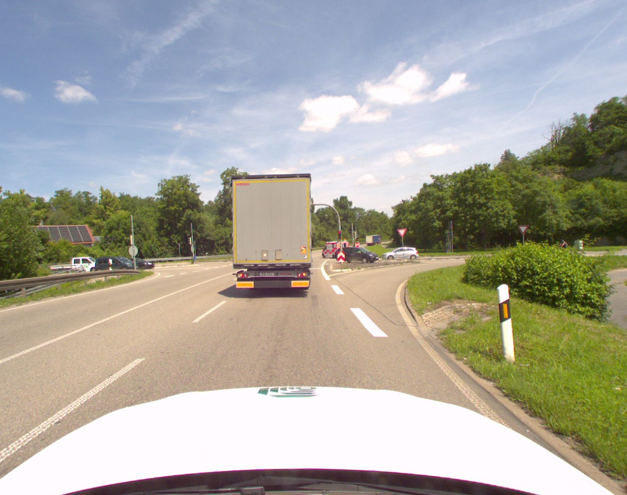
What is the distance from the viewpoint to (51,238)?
53.7m

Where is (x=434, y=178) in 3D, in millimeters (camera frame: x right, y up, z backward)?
(18828, 10663, -58780)

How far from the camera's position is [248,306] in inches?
384

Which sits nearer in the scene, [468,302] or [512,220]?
[468,302]

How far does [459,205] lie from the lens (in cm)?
5647

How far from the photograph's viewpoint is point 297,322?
7.51 meters

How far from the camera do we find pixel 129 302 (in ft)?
34.9

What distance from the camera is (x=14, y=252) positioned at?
19.9 m

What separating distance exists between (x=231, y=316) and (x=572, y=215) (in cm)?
6809

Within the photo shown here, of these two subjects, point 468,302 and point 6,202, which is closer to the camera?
point 468,302

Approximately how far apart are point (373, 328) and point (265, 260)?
5.34 m

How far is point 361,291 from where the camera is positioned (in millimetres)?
13130

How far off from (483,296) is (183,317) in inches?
297

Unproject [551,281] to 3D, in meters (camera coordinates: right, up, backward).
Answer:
(5.85, -0.84, -9.44)

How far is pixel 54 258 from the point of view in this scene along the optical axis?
52102mm

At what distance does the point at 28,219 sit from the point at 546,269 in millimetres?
25413

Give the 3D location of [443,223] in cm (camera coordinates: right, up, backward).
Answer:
(2017, 365, -5860)

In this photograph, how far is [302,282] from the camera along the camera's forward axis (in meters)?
11.6

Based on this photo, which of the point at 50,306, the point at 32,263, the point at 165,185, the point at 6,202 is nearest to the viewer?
the point at 50,306

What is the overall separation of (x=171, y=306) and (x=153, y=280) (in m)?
11.0

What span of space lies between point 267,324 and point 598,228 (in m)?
74.2

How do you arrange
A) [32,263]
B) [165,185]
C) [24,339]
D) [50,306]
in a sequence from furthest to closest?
[165,185], [32,263], [50,306], [24,339]

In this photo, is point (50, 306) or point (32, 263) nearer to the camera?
point (50, 306)
